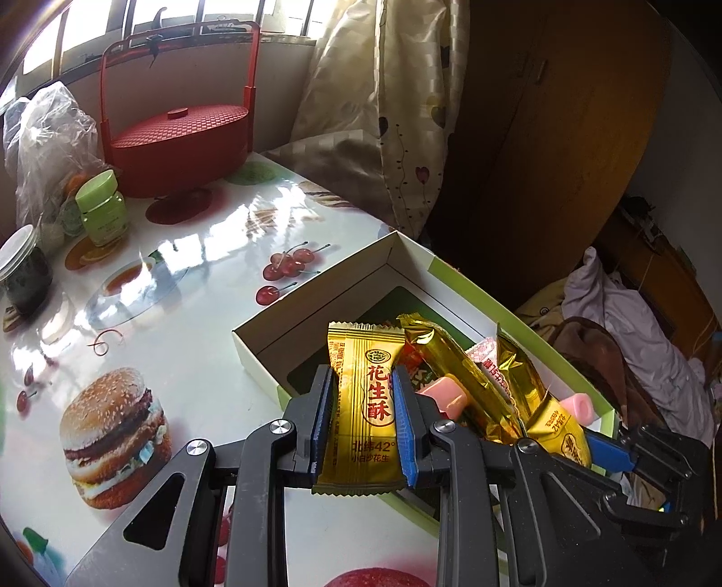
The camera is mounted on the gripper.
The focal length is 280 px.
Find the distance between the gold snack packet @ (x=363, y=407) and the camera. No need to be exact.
4 in.
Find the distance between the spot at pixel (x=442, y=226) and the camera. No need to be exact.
35 in.
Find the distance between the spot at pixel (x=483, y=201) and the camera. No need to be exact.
31 in.
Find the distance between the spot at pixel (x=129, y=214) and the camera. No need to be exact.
9 in.
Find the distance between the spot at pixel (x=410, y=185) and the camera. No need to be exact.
22 in.
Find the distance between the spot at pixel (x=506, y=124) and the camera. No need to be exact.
23 in.
